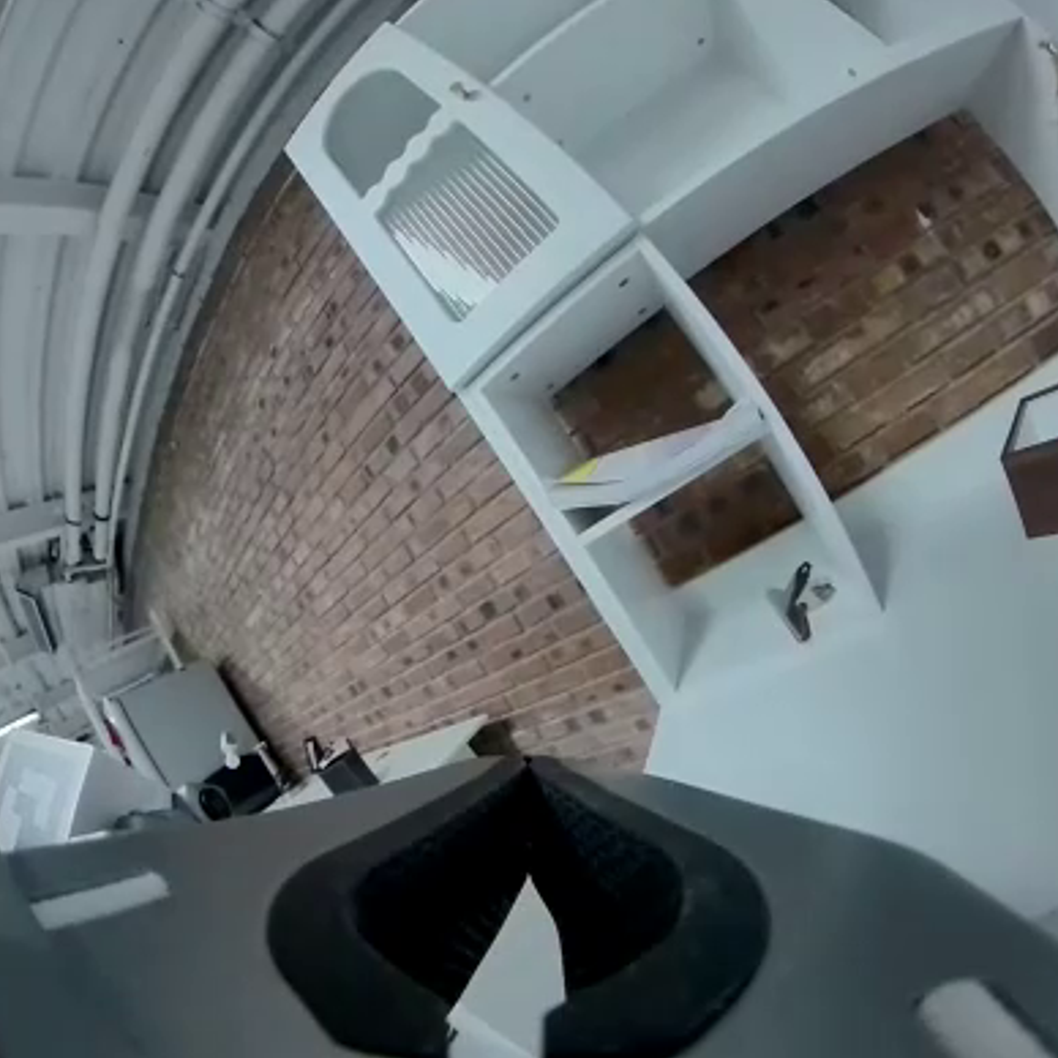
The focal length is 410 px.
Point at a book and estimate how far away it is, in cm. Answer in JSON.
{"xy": [620, 478], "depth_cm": 47.2}
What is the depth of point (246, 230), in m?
1.034
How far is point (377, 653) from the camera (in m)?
1.235
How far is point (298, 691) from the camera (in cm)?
153.8
